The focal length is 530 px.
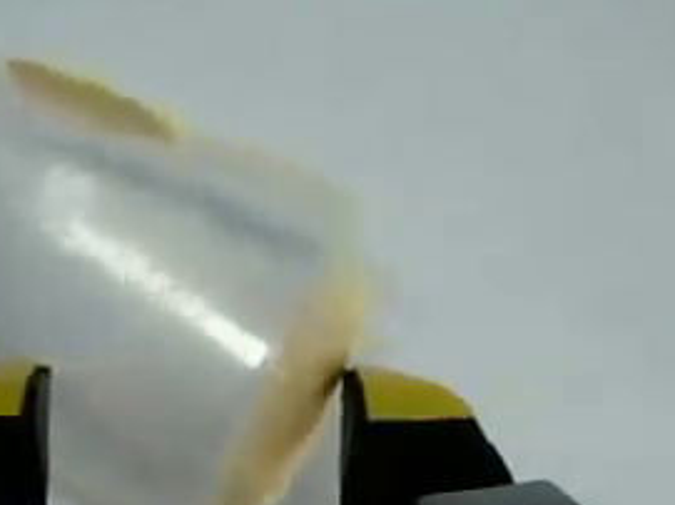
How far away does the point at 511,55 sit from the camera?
22.6 centimetres

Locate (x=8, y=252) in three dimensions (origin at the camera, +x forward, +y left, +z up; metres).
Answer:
(0.198, 0.140, -0.005)

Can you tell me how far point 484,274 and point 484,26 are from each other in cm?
11.8

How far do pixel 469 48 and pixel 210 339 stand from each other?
0.553ft

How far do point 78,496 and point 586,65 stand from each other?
0.287 metres

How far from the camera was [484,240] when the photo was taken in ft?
0.668

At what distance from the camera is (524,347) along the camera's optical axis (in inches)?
7.56

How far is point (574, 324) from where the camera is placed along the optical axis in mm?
193

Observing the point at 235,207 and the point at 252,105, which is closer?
the point at 235,207

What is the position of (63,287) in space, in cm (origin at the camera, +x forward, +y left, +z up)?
(19.3, 10.8, -1.7)

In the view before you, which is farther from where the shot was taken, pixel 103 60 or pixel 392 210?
pixel 103 60

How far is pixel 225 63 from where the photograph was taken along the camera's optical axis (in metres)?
0.229

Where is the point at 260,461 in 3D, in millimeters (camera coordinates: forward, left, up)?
(175, 22, -74)

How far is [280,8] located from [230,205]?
107mm

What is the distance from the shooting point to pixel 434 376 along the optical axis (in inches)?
7.49

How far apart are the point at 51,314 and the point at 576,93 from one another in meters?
0.247

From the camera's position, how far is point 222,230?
0.197 m

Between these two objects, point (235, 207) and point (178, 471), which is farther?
point (235, 207)

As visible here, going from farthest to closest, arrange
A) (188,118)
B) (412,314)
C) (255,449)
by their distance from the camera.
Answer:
(188,118)
(412,314)
(255,449)

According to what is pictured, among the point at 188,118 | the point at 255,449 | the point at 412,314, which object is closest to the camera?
the point at 255,449

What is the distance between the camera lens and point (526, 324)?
194mm

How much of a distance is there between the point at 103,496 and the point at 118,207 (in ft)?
0.392

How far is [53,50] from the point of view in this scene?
0.773ft
